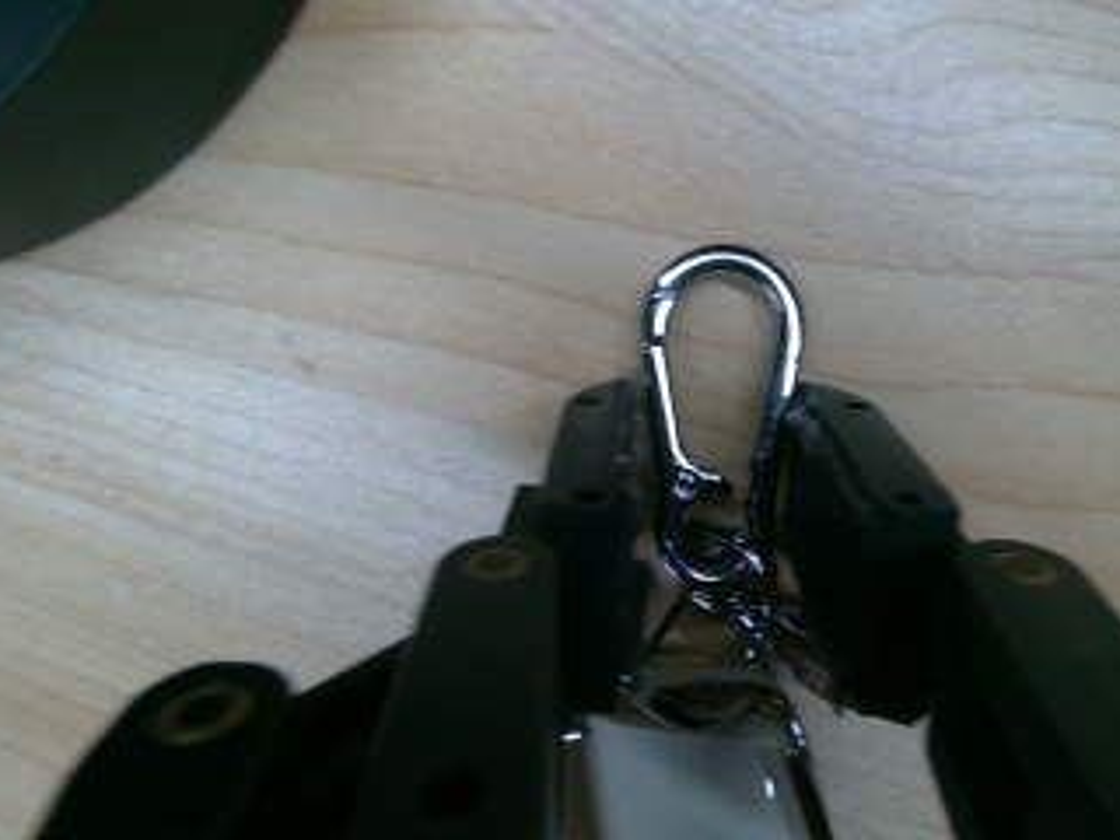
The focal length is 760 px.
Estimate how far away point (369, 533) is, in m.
0.110
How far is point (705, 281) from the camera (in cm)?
10.5
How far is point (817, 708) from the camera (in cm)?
11.2
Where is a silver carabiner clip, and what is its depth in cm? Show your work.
Location: (715, 551)
Opposite edges: (724, 246), (724, 586)
Apparent size = 586 - 246 = 340 px
Physical size ≈ 4.5 cm
Depth = focal length · physical size / apparent size = 760 · 4.5 / 340 = 10.1 cm
